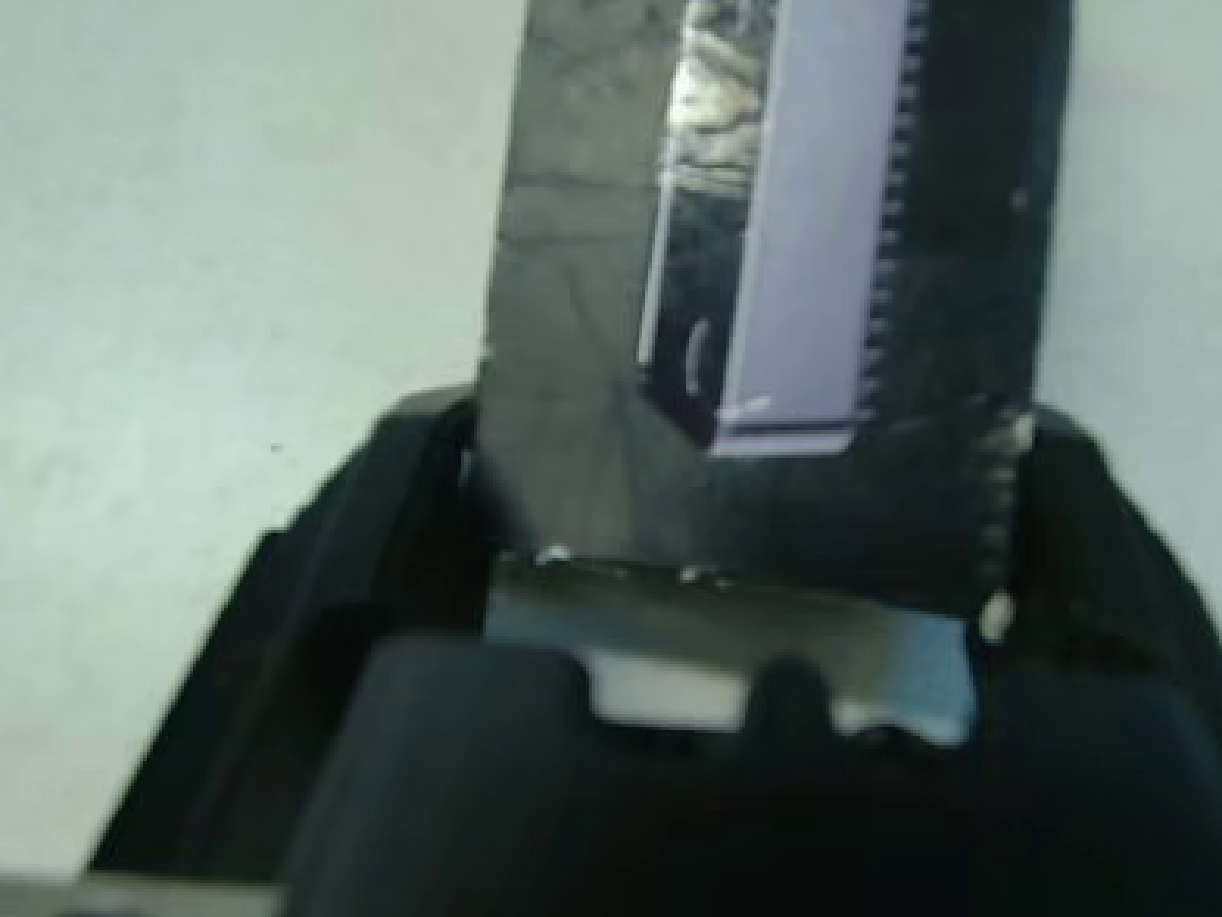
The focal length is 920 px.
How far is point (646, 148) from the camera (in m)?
0.095
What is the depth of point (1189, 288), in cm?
13.8
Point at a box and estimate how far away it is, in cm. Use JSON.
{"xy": [780, 207], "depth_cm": 9.4}
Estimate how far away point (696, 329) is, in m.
0.093
